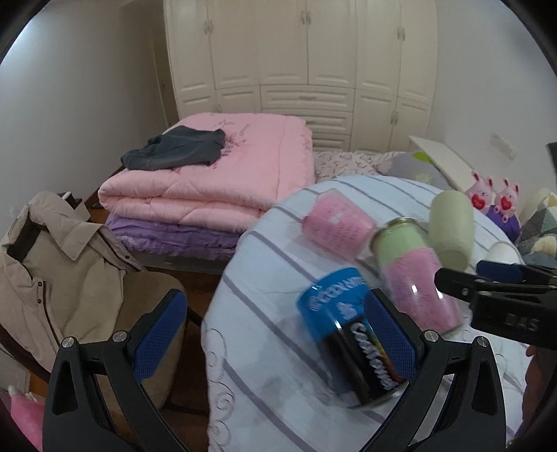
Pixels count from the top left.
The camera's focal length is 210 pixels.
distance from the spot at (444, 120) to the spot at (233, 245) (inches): 76
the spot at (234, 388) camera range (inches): 6
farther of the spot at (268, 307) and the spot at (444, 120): spot at (444, 120)
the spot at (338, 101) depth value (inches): 60
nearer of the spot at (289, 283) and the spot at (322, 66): spot at (289, 283)
